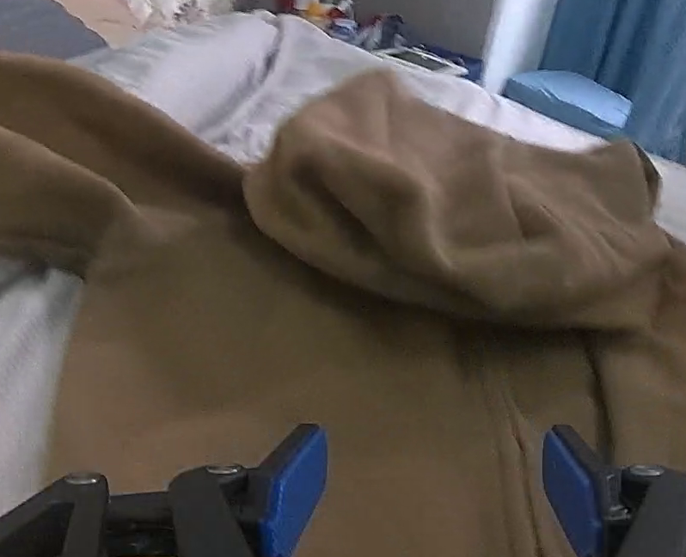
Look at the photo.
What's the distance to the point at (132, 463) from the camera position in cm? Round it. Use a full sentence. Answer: The range from the camera to the point at (132, 463) is 31 cm.
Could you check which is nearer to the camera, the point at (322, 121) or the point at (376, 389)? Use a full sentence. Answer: Between the point at (322, 121) and the point at (376, 389), the one closer to the camera is the point at (376, 389).
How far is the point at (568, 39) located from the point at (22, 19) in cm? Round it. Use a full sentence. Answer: The 3D distance between the point at (568, 39) and the point at (22, 19) comes to 191 cm.
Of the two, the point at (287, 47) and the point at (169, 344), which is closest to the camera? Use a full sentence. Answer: Of the point at (287, 47) and the point at (169, 344), the lower depth value goes to the point at (169, 344).
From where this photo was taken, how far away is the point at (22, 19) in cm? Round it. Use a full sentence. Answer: The range from the camera to the point at (22, 19) is 69 cm.
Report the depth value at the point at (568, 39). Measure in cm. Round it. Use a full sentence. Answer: From where the picture was taken, the point at (568, 39) is about 209 cm away.
